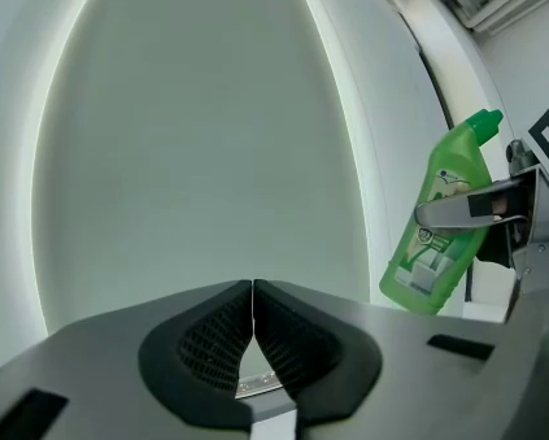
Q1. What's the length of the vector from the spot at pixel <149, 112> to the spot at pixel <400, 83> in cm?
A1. From the spot at pixel <149, 112> to the spot at pixel <400, 83> it is 56.7 centimetres.

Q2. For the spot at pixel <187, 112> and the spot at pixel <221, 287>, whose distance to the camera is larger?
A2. Checking the spot at pixel <187, 112> against the spot at pixel <221, 287>, the farther from the camera turns out to be the spot at pixel <187, 112>.

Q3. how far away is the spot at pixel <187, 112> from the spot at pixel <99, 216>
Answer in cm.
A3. The vector from the spot at pixel <99, 216> to the spot at pixel <187, 112> has a length of 28.8 centimetres.

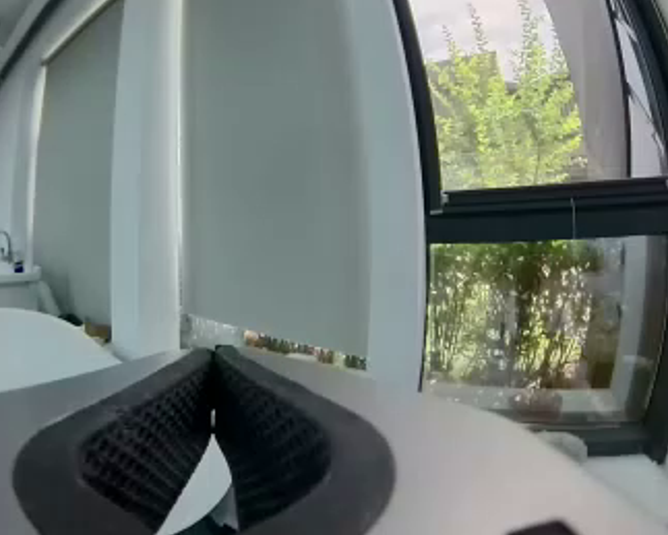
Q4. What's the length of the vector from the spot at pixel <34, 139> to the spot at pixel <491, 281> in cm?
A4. From the spot at pixel <34, 139> to the spot at pixel <491, 281> it is 327.1 centimetres.

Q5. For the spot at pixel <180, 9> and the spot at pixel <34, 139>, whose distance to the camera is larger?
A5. Checking the spot at pixel <180, 9> against the spot at pixel <34, 139>, the farther from the camera turns out to be the spot at pixel <34, 139>.

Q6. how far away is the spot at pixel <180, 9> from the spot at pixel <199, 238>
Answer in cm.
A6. The vector from the spot at pixel <199, 238> to the spot at pixel <180, 9> has a length of 108.7 centimetres.

